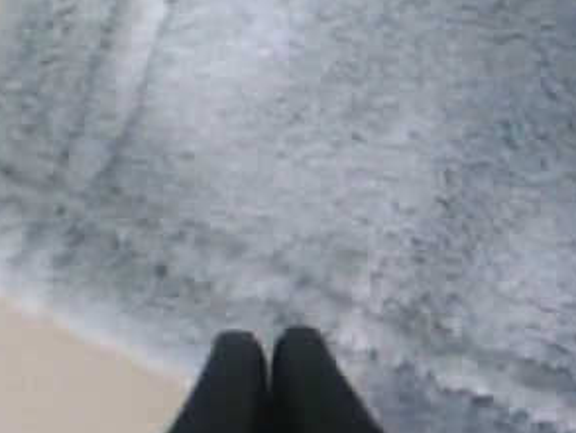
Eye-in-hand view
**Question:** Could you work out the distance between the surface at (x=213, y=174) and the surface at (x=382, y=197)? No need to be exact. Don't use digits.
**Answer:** Two centimetres

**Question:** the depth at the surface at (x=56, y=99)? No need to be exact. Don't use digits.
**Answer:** Thirteen centimetres

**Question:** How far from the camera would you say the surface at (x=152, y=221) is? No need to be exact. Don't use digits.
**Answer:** Thirteen centimetres

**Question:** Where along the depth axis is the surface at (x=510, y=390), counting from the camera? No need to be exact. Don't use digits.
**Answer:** Thirteen centimetres

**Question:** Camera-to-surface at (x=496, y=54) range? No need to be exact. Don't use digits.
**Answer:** Twelve centimetres

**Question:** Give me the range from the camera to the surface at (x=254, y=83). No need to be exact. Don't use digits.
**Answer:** Twelve centimetres

